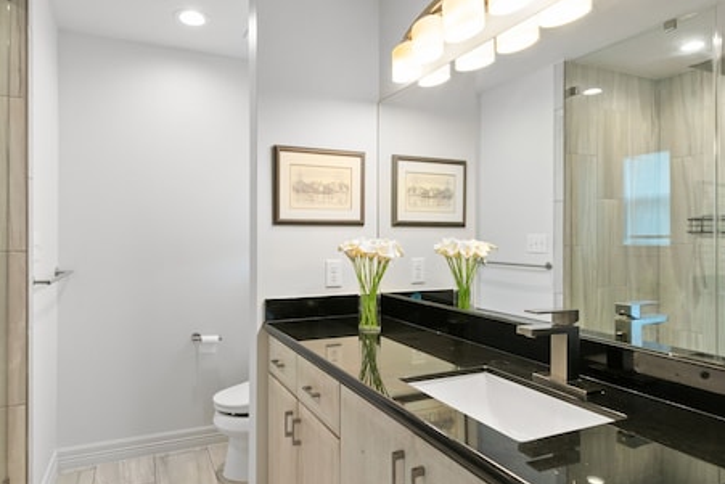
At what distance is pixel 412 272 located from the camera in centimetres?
213

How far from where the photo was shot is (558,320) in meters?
1.29

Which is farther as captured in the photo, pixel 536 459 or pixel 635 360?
pixel 635 360

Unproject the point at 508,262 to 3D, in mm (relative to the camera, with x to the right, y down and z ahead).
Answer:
(496, 72, 1637)

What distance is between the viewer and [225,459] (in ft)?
8.49

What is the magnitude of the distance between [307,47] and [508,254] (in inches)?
49.4

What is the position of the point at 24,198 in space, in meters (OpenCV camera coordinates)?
(-1.39, -0.18, 1.82)

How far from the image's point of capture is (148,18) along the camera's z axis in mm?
2335

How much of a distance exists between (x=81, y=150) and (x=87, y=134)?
0.32 ft

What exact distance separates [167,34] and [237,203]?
102 centimetres

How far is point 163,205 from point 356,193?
1.25 m

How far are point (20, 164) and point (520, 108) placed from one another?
6.37 feet

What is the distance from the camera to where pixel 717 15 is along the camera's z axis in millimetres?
1060

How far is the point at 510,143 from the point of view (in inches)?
64.9

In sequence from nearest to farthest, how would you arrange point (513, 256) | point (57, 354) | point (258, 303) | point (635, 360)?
point (635, 360)
point (513, 256)
point (258, 303)
point (57, 354)

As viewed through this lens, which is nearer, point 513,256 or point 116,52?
point 513,256

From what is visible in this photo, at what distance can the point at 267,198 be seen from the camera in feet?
6.56

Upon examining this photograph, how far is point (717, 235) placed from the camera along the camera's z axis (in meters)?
1.04

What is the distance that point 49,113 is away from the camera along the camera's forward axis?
220 centimetres

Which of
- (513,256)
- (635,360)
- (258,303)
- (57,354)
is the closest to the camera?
(635,360)

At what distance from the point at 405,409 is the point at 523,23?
126cm

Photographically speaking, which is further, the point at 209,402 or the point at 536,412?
the point at 209,402

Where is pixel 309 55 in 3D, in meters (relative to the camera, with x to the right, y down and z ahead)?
(-0.24, -0.84, 2.07)
